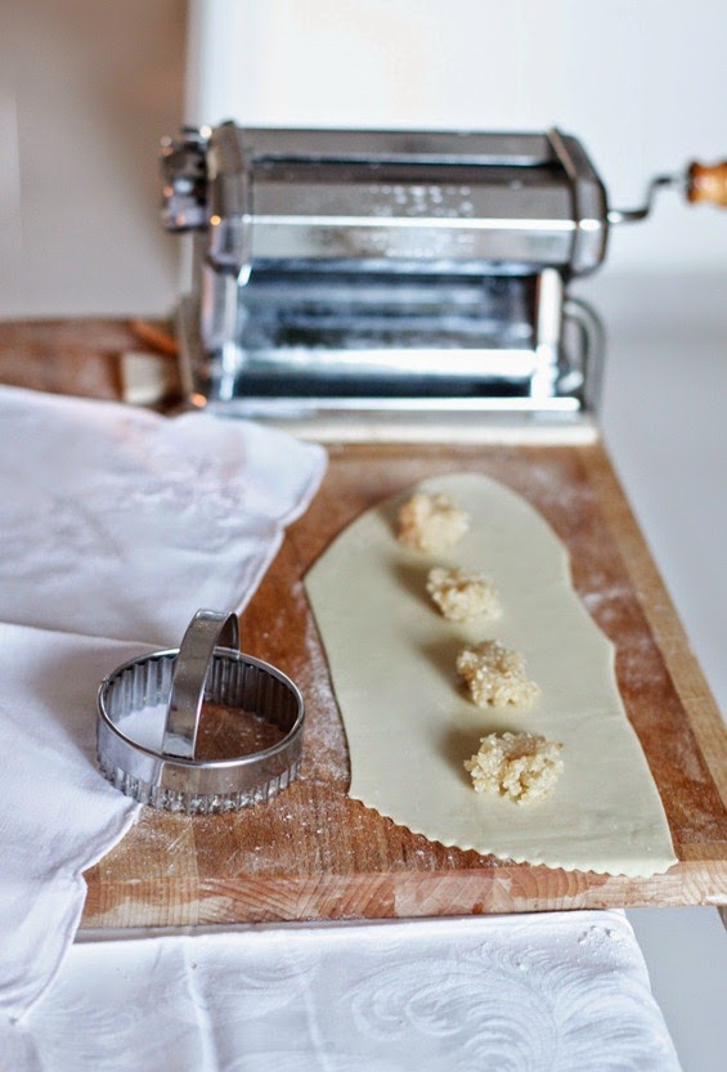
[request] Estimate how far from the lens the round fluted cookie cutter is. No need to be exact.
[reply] 27 in
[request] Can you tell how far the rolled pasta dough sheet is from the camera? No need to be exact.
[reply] 30 in
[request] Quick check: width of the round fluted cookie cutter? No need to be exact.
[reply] 3 in
